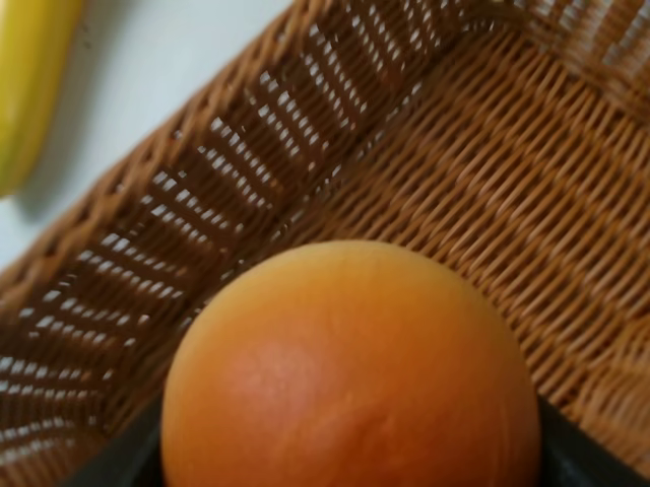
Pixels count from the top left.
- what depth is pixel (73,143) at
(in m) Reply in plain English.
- Seen from the camera, pixel (73,143) lies at a depth of 0.280m.
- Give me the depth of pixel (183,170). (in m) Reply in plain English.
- Relative to the camera, pixel (183,170) sits at a depth of 0.196m.
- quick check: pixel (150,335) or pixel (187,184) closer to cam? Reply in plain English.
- Of pixel (187,184) and pixel (150,335), the one nearer the lens is pixel (187,184).
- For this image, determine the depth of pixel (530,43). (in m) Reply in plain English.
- In camera coordinates, pixel (530,43) has a depth of 0.247m.
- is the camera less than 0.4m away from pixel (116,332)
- yes
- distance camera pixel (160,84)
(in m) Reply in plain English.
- The depth of pixel (160,84) is 0.280m.
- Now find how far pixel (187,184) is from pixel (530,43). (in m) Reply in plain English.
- The Euclidean distance from pixel (530,43) to pixel (187,184) measures 0.149m.
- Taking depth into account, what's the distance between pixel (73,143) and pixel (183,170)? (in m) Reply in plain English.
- Between pixel (73,143) and pixel (183,170), the distance is 0.110m.
